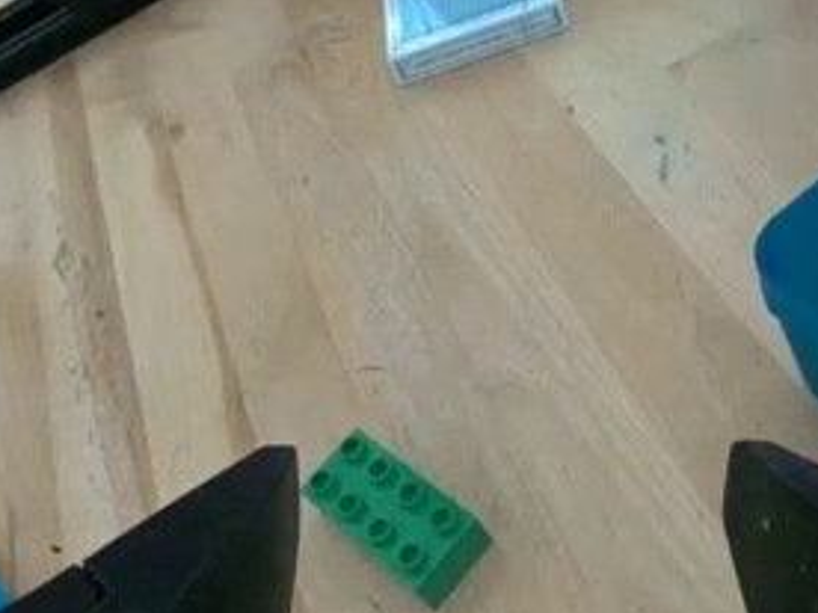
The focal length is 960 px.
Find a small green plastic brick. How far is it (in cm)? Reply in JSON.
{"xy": [407, 522], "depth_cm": 32.3}
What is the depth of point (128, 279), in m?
0.483
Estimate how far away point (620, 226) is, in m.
0.388
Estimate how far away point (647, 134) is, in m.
0.412
